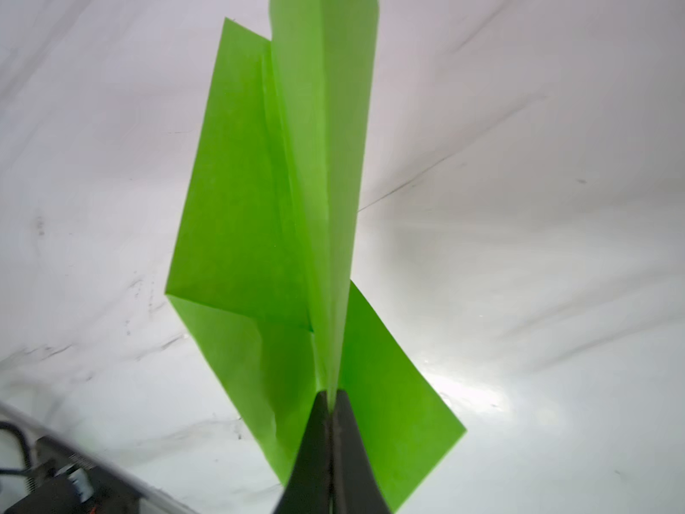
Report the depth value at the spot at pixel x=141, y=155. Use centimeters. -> 26.5
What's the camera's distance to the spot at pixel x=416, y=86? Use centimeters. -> 17.8
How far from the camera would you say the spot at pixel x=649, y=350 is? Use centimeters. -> 15.8
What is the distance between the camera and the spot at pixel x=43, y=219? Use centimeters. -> 33.6
